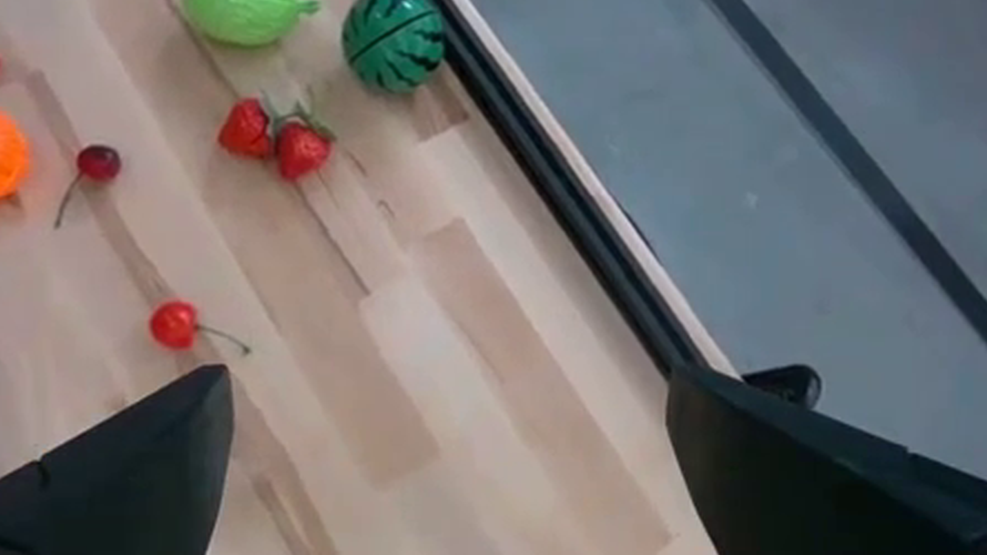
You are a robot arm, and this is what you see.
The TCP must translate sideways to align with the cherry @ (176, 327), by 13.2 cm to the left.
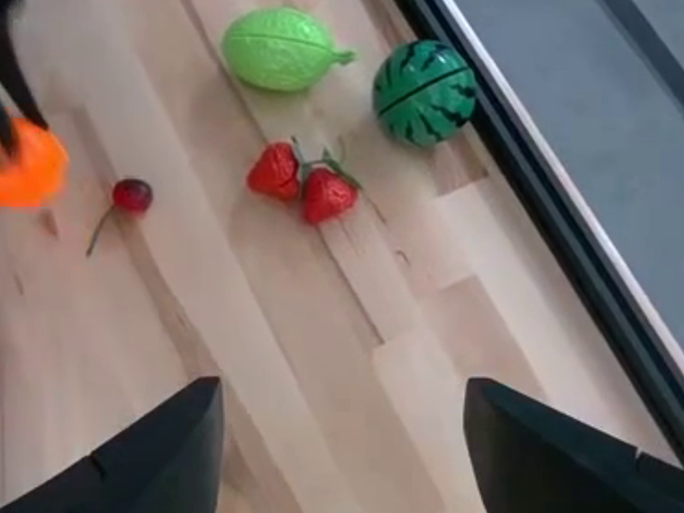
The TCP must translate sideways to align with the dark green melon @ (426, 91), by 6.0 cm to the right.
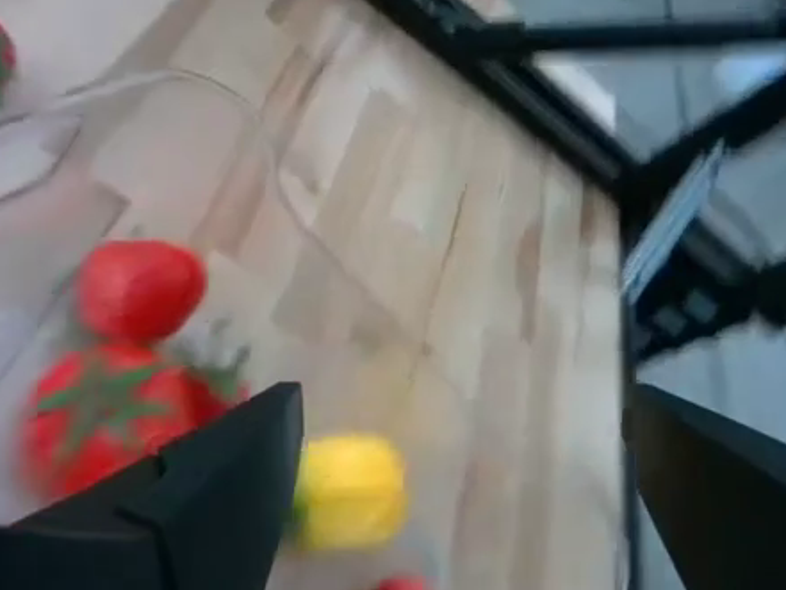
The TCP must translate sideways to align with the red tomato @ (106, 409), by 11.2 cm to the left.
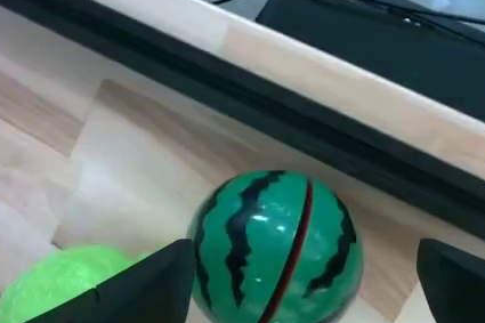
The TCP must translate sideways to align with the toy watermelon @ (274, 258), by 1.3 cm to the left.
